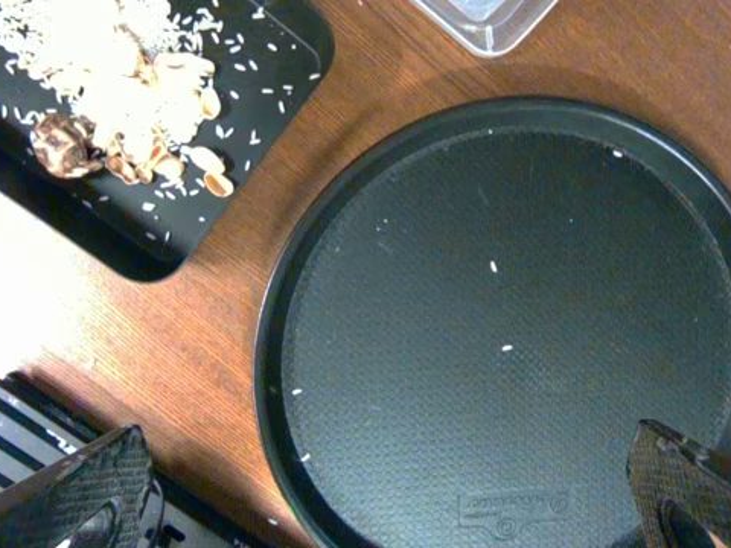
Estimate the camera's range to the small black tray at pixel (134, 242). -> approximately 32.6 centimetres
How far is it from the small black tray at pixel (134, 242) over to the spot at pixel (495, 390)? -> approximately 26.2 centimetres
Need depth of the spot at pixel (229, 156) from the camera. -> approximately 32.2 centimetres
At what distance from the camera does the spot at pixel (574, 38) appear? -> approximately 32.3 centimetres
Depth of the spot at pixel (217, 35) from the viewer? -> approximately 31.4 centimetres
In this picture, how far from the camera is the spot at pixel (28, 430)? -> approximately 32.2 centimetres
